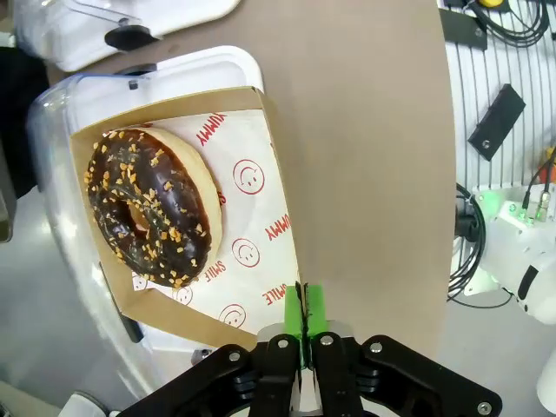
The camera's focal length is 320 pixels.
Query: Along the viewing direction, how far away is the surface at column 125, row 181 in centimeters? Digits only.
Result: 13.5
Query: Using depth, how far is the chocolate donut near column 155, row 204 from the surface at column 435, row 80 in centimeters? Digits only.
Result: 37.4
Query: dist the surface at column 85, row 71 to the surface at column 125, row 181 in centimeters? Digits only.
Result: 37.2
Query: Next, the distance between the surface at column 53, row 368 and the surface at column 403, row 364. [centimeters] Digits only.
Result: 319.2
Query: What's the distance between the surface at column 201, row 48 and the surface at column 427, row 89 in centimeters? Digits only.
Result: 29.5
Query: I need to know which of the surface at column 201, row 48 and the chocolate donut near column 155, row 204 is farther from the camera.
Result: surface at column 201, row 48
